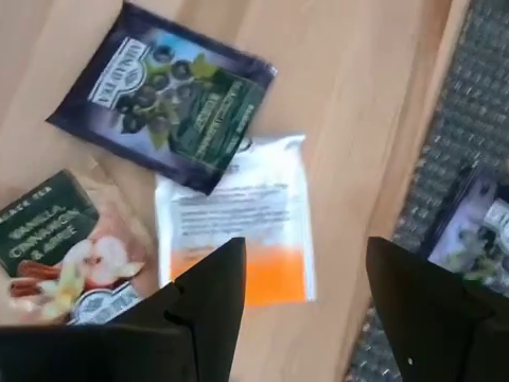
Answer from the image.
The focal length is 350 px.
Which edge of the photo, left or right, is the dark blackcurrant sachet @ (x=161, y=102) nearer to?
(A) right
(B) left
(B)
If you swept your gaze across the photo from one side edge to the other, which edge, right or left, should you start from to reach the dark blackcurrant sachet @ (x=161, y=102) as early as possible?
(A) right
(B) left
(B)
